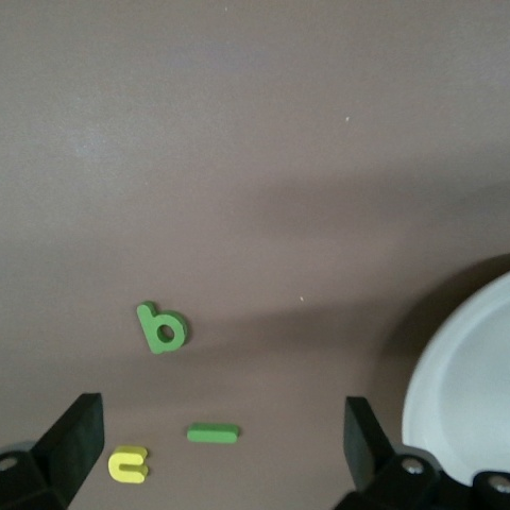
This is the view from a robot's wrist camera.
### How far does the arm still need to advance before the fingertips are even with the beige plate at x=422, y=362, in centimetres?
Approximately 5.6 centimetres.

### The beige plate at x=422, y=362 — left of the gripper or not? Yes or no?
No.

